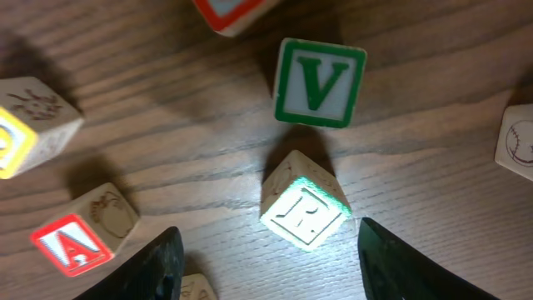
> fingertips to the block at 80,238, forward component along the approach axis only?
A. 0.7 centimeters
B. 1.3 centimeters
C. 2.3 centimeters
C
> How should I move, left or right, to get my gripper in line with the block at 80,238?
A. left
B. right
A
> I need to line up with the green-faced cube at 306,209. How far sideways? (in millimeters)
Right by 18 millimeters.
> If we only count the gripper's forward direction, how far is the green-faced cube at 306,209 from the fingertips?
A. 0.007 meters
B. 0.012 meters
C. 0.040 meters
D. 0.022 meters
D
